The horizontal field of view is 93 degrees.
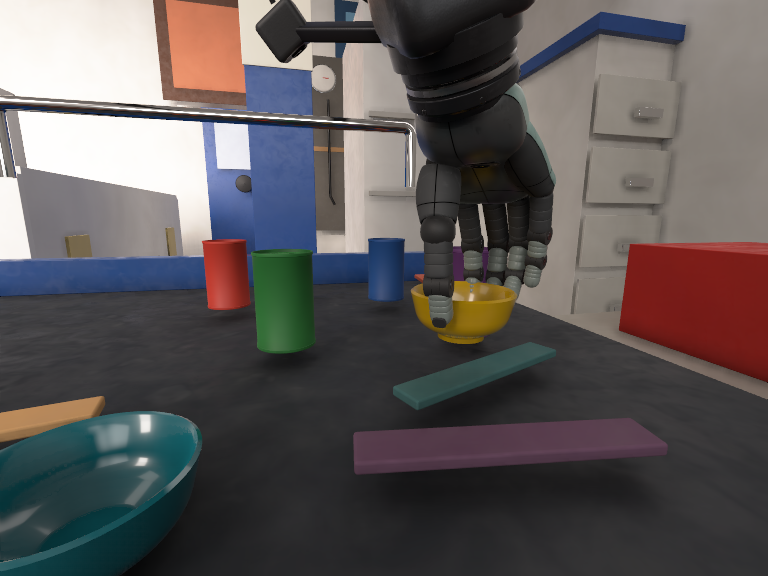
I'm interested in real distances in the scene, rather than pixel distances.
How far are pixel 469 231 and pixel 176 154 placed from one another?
459.5 centimetres

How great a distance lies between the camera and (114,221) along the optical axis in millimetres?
1526

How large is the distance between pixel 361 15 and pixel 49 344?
7.615 feet

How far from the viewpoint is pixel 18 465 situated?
0.586 ft

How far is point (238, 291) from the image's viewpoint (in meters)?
0.543

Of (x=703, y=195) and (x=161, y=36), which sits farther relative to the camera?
(x=161, y=36)

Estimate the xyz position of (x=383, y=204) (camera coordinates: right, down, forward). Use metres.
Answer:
(-0.003, -0.519, 2.268)

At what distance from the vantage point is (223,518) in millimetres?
191

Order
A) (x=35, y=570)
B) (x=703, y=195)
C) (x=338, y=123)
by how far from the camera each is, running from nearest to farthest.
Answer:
1. (x=35, y=570)
2. (x=338, y=123)
3. (x=703, y=195)

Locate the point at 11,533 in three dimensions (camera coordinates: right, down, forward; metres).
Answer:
(-0.169, 0.111, 0.166)

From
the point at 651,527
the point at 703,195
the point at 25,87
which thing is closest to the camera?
the point at 651,527

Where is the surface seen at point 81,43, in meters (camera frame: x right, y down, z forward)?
(-3.005, -2.429, 3.627)

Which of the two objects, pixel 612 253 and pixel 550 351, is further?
pixel 612 253

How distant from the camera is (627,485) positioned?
21.5 centimetres

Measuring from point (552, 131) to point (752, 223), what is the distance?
39.06 inches

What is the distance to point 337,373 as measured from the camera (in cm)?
36.8

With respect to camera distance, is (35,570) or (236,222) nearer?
(35,570)

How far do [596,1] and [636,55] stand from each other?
0.812m

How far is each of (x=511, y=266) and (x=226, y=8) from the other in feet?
15.796

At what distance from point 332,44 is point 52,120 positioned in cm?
300.0

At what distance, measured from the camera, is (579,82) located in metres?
1.832

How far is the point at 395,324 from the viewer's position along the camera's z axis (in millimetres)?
538

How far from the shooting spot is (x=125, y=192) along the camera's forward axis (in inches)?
64.43
